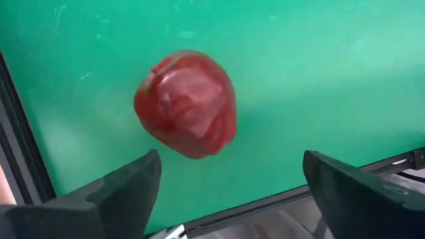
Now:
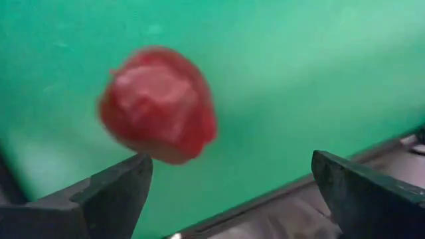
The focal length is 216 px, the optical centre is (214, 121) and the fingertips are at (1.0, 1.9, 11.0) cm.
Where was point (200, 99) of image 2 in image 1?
[227, 102]
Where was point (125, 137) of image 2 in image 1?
[158, 130]
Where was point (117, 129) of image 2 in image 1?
[153, 121]
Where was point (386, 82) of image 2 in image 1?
[386, 108]
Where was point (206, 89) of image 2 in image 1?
[232, 93]
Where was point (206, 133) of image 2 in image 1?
[228, 134]
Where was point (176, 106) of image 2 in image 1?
[209, 107]
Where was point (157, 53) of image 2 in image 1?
[196, 57]
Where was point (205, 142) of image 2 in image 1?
[225, 141]
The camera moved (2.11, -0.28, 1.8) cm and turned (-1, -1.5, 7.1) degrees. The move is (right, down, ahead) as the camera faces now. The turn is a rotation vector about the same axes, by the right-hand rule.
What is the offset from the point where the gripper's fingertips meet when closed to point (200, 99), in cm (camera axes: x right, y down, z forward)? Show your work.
Match in image 1: (227, 102)
Lens distortion: small
Without the rotation = (227, 102) rotated by (1, 1.5, -7.1) degrees = (230, 96)
Disparity in x = 230 − 200 = 30 px
Pixels from centre = 230 − 214 = 16 px
Depth = (focal length × move right − pixels from centre × move ahead) ÷ disparity = (216 × 2.11 − 16 × 1.8) ÷ 30 = (455.76 − 28.8) ÷ 30 = 426.96 ÷ 30 = 14.2 cm
Right of the camera = (x − centre x) × depth ÷ focal length = (200 − 214) × 14.2 ÷ 216 = -0.9 cm
Down from the camera = (y − centre y) × depth ÷ focal length = (99 − 121) × 14.2 ÷ 216 = -1.4 cm
From the fingertips = (right, down, depth) − fingertips = (-0.9, -1.4, 14.2) − (1.0, 1.9, 11.0) = (-1.9, -3.3, 3.2) cm
Would closing now pinch that exact spot? no
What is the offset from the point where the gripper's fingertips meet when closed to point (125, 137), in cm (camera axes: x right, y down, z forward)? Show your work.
Match in image 1: (158, 130)
Lens distortion: small
Without the rotation = (158, 130) rotated by (1, 1.5, -7.1) degrees = (165, 133)
Disparity in x = 165 − 125 = 40 px
Pixels from centre = 165 − 214 = -49 px
Depth = (focal length × move right − pixels from centre × move ahead) ÷ disparity = (216 × 2.11 − (-49) × 1.8) ÷ 40 = (455.76 − (-88.2)) ÷ 40 = 543.96 ÷ 40 = 13.6 cm
Right of the camera = (x − centre x) × depth ÷ focal length = (125 − 214) × 13.6 ÷ 216 = -5.6 cm
Down from the camera = (y − centre y) × depth ÷ focal length = (137 − 121) × 13.6 ÷ 216 = 1.0 cm
From the fingertips = (right, down, depth) − fingertips = (-5.6, 1.0, 13.6) − (1.0, 1.9, 11.0) = (-6.6, -0.9, 2.6) cm
Would closing now pinch that exact spot? no
